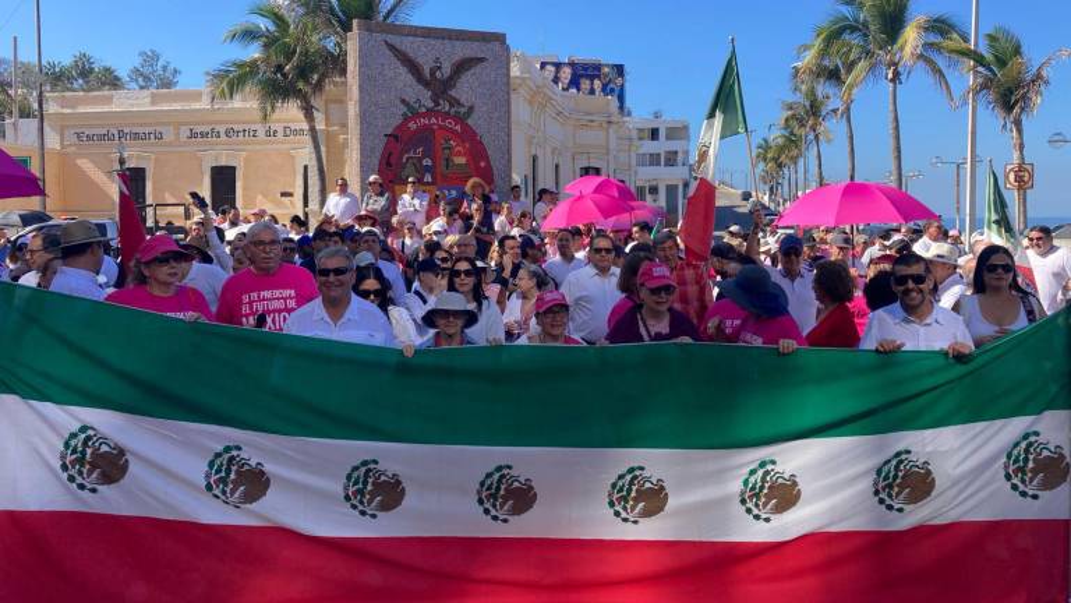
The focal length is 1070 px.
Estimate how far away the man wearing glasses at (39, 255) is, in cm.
689.1
